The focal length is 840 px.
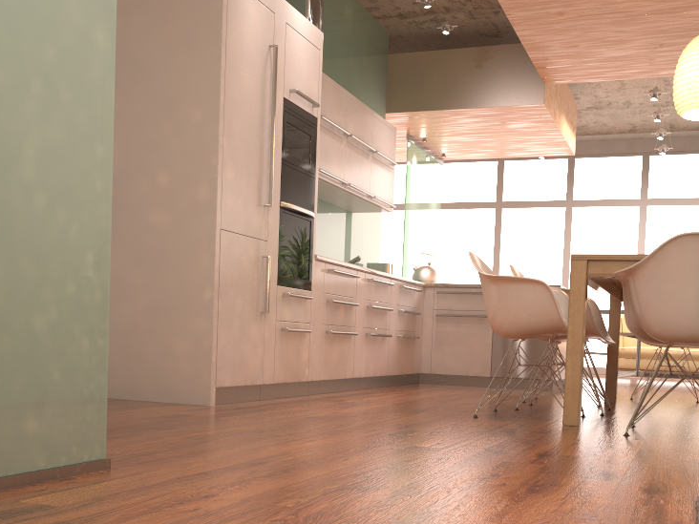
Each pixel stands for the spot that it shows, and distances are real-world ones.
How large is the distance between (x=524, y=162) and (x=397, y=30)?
4.50 metres

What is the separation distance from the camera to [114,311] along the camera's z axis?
14.9 feet

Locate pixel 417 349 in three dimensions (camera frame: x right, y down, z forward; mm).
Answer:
(601, 771, 7389)

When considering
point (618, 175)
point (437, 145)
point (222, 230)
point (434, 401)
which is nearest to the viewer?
point (222, 230)

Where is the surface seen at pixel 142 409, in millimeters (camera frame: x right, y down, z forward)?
(-963, 687, 3903)

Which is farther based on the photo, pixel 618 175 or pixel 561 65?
pixel 618 175

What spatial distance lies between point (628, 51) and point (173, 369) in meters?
4.74

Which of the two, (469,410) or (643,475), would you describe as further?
(469,410)

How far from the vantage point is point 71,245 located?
2.10 meters

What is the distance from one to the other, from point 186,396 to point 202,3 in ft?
6.49

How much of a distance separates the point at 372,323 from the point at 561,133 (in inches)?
150

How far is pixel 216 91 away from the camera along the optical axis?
4.41 metres

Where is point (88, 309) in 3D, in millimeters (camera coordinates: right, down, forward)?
(-656, 122, 2149)

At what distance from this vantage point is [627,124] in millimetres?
11541

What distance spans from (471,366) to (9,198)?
227 inches

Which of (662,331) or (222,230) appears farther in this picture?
(222,230)

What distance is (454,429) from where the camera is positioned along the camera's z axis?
351 cm

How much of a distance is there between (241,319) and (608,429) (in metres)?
1.98

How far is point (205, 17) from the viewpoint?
4.47 m

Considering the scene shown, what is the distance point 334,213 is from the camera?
24.5ft

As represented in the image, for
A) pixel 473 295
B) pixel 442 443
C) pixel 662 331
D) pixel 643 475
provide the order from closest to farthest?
1. pixel 643 475
2. pixel 442 443
3. pixel 662 331
4. pixel 473 295

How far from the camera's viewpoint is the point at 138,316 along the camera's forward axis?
14.7 ft

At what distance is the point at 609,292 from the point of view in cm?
500
